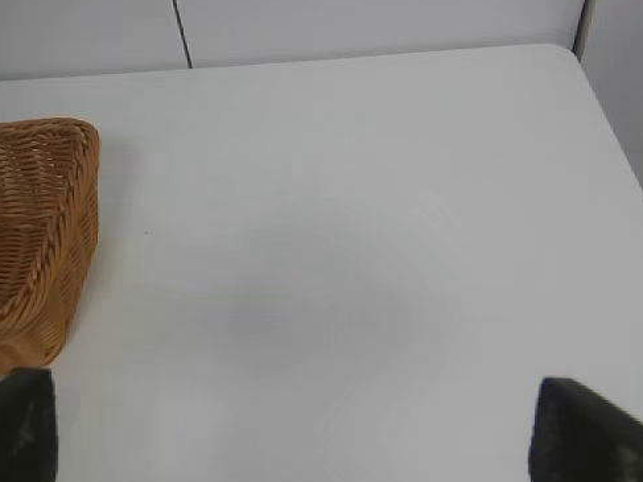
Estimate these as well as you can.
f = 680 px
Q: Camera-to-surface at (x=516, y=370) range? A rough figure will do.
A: 41 centimetres
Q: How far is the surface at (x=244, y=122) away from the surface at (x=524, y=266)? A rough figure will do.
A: 27 centimetres
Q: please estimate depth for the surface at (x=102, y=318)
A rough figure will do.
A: 45 centimetres
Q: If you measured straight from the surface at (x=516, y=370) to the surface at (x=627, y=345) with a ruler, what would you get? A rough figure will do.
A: 7 centimetres
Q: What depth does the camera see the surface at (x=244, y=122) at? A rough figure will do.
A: 59 centimetres
